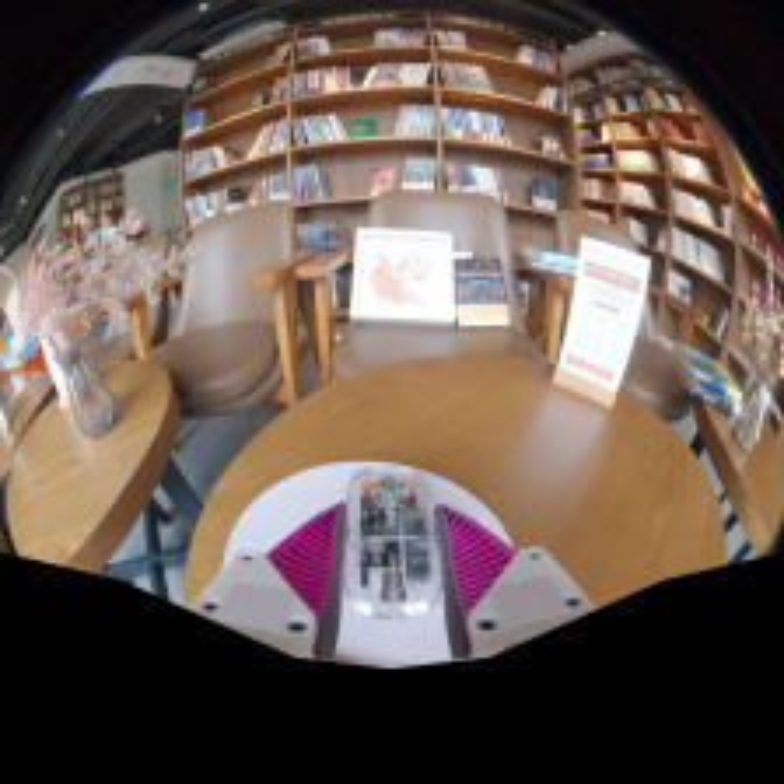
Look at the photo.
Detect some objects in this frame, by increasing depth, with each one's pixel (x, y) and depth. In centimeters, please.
- white round placemat: [281, 509], 24.6 cm
- white sign stand: [610, 288], 31.2 cm
- brown leather chair: [232, 348], 77.2 cm
- dark book: [477, 281], 84.4 cm
- brown leather chair: [474, 222], 86.0 cm
- white picture frame: [400, 274], 86.3 cm
- dark book: [544, 190], 147.1 cm

